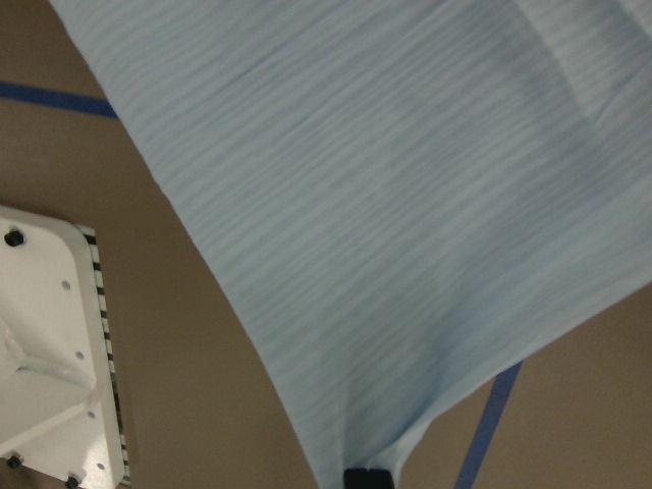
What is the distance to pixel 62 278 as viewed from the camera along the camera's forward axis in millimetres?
298

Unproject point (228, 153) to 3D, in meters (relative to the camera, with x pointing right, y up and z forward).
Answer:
(-0.047, 0.043, 0.226)

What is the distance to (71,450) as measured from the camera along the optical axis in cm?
36.3

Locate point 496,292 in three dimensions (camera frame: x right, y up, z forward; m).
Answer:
(0.081, -0.024, 0.225)

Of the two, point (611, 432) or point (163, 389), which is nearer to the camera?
point (611, 432)

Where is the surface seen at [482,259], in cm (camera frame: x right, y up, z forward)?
(7.3, -0.8, 22.1)

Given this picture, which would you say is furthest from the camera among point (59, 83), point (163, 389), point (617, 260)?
point (163, 389)

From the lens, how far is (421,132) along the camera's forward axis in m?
0.212

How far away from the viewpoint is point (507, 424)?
272 mm

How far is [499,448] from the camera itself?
11.08 inches

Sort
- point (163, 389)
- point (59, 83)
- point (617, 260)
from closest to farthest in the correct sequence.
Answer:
point (617, 260)
point (59, 83)
point (163, 389)

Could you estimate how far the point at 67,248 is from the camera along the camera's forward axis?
28.5 centimetres

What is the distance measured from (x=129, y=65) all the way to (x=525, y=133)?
0.187m

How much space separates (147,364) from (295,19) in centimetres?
24.5

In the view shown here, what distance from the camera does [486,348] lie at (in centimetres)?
23.3

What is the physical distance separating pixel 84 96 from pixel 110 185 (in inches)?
1.92

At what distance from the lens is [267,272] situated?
0.234 metres

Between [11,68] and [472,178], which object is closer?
[472,178]

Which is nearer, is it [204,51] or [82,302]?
[204,51]

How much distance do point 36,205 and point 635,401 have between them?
0.360 m

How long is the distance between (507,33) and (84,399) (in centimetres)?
34.0

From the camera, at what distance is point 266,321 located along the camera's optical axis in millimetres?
242

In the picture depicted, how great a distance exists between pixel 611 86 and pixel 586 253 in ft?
0.236
